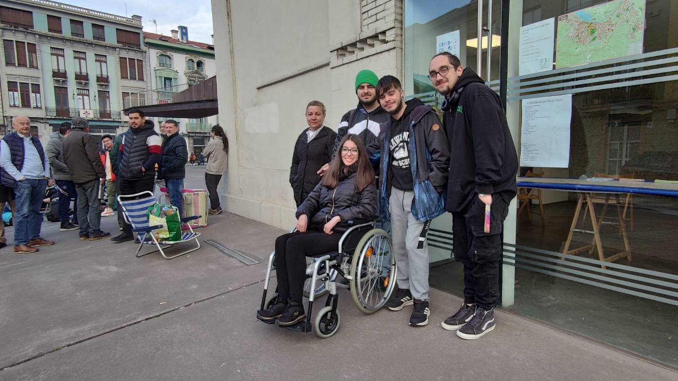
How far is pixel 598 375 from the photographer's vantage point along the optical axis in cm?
216

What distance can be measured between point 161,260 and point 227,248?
90 cm

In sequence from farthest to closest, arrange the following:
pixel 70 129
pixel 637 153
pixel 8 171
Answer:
pixel 70 129 > pixel 8 171 > pixel 637 153

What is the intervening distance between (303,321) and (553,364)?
1671 mm

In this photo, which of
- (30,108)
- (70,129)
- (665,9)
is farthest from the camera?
(30,108)

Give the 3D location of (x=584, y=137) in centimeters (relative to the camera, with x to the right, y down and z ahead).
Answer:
(207, -44, 301)

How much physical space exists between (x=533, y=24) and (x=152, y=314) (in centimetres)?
417

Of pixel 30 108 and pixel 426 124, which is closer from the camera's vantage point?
pixel 426 124

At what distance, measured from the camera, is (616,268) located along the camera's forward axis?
2.65m

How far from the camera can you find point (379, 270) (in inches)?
124

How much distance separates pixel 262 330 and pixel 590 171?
9.81ft

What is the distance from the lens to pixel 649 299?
2828 millimetres

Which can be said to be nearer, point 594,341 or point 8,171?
point 594,341

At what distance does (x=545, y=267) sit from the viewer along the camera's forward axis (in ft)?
9.71

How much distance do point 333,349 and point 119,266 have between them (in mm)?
3429

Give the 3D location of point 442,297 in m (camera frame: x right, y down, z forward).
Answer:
(0.98, 1.02, 3.40)

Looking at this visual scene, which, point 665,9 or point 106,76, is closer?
point 665,9

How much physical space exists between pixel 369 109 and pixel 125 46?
153ft

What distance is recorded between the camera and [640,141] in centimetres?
306

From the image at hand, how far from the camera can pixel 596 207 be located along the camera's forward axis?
3.12m

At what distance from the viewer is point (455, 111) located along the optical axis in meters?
2.75

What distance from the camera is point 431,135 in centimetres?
281

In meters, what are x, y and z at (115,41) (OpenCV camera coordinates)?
(-24.63, -16.44, 39.56)
